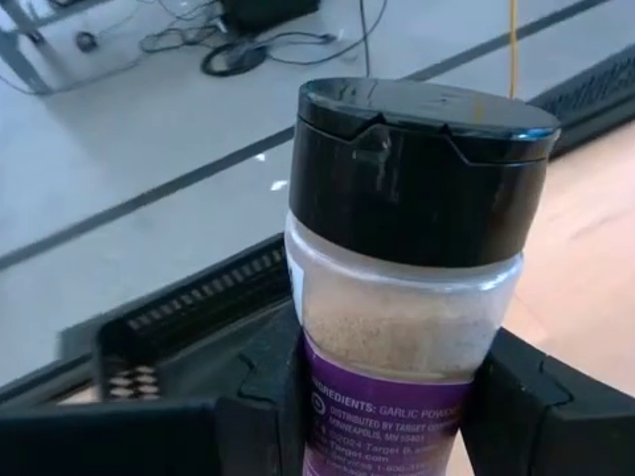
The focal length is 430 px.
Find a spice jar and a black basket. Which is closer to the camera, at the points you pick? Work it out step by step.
Spice jar: at (418, 172), depth ≈ 6.0 cm
Black basket: at (156, 358), depth ≈ 28.2 cm
Compare the depths: 6.0 < 28.2
Closer: spice jar
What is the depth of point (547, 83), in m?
1.572
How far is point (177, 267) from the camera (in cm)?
138.9
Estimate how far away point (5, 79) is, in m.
2.292
